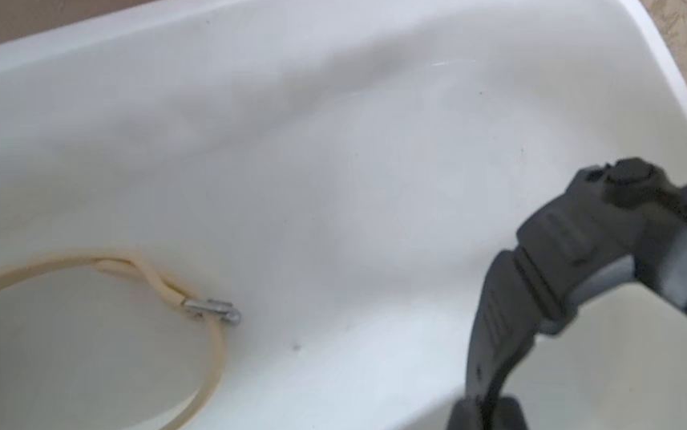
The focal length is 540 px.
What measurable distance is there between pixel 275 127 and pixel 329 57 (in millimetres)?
28

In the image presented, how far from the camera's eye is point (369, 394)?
181 mm

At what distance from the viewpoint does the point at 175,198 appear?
184 mm

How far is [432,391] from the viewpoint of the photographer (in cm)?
18.0

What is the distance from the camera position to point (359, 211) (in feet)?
0.604

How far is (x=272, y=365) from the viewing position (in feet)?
0.594

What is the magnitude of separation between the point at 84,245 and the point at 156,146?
32mm

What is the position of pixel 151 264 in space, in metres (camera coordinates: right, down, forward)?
(-0.052, 0.011, 0.181)

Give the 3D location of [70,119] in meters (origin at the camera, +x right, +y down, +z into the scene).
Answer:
(-0.067, -0.025, 0.159)

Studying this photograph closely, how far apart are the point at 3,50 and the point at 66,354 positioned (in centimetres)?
8.4

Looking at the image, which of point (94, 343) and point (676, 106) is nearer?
point (676, 106)

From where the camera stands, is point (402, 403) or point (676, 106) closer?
point (676, 106)

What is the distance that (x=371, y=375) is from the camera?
181 millimetres

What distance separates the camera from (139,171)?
18.4 centimetres

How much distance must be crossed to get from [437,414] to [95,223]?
0.376ft

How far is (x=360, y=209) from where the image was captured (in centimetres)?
18.4

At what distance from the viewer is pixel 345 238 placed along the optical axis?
0.602ft

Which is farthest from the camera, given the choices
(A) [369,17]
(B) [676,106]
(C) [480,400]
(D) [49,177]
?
(D) [49,177]

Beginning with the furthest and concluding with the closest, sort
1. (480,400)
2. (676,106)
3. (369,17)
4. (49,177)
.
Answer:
(49,177) > (369,17) > (676,106) > (480,400)

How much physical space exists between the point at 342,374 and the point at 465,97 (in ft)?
0.306

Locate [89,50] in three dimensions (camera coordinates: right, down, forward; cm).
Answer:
(-5.3, -3.5, 13.2)

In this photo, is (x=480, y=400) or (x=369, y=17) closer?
(x=480, y=400)

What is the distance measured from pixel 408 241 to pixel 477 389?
8.7 cm
